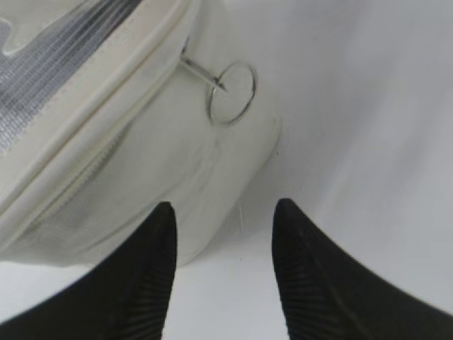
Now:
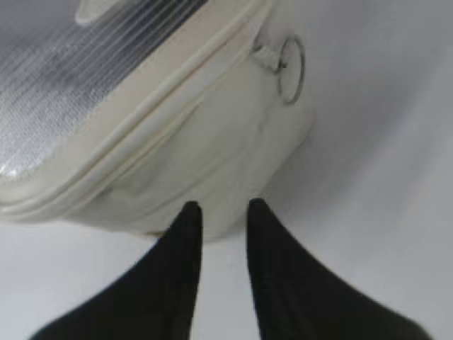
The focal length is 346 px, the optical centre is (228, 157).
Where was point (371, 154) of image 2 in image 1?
[340, 154]
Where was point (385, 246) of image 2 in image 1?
[364, 249]
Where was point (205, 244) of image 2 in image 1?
[182, 267]
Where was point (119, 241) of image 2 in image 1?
hidden
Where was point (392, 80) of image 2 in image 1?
[354, 77]
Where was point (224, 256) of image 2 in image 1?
[201, 278]
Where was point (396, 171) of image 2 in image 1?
[367, 170]
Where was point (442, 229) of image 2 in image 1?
[419, 225]
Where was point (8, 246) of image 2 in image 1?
out of view
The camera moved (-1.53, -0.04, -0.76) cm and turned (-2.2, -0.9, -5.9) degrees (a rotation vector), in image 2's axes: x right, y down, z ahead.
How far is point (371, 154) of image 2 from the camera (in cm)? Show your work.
Same point in image 1: (340, 154)
Lens distortion: small
Without the rotation = (340, 154) rotated by (2.2, 0.9, 5.9) degrees = (346, 153)
Disparity in x = 346 - 371 = -25 px
Pixels from centre = 346 - 228 = 118 px
Depth = (focal length × move right - pixels from centre × move ahead) / disparity = (346 × (-1.53) - 118 × (-0.76)) / (-25) = (-529.38 - (-89.68)) / (-25) = -439.7 / (-25) = 17.6 cm
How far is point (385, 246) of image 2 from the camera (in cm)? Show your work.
Same point in image 1: (364, 249)
Lens distortion: small
Without the rotation = (364, 249) rotated by (2.2, 0.9, 5.9) degrees = (359, 249)
Disparity in x = 359 - 385 = -26 px
Pixels from centre = 359 - 228 = 131 px
Depth = (focal length × move right - pixels from centre × move ahead) / disparity = (346 × (-1.53) - 131 × (-0.76)) / (-26) = (-529.38 - (-99.56)) / (-26) = -429.82 / (-26) = 16.5 cm
